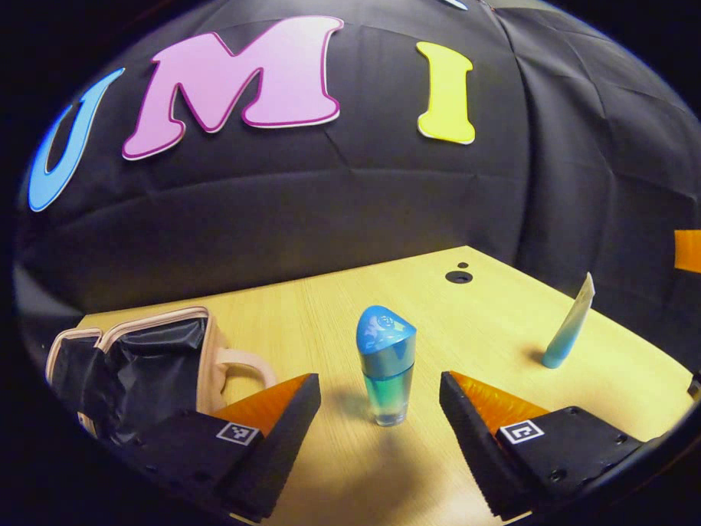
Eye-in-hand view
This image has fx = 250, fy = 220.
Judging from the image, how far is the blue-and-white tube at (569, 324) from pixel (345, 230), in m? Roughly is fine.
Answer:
0.38
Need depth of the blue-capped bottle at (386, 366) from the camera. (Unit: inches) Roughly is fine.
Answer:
5
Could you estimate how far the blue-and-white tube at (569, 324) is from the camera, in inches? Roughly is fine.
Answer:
6
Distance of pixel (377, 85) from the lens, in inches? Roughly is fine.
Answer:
12
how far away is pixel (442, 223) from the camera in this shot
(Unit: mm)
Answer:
493
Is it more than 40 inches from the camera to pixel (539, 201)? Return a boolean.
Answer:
false
